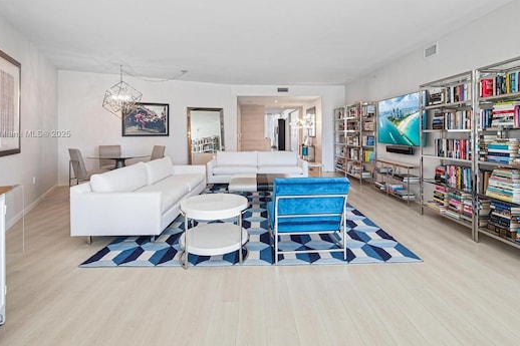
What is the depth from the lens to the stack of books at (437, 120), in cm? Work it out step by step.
Edges: (437, 111), (437, 130)
Real size across the view ≈ 26.5 cm
Size in the image = 130 - 111 = 19 px
Focal length ≈ 280 px
Distance = focal length × real size / size in the image = 280 × 26.5 / 19 = 390.5 cm
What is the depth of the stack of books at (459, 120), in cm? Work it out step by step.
Edges: (443, 120), (471, 120)
Real size across the view ≈ 34.2 cm
Size in the image = 471 - 443 = 28 px
Distance = focal length × real size / size in the image = 280 × 34.2 / 28 = 342.0 cm
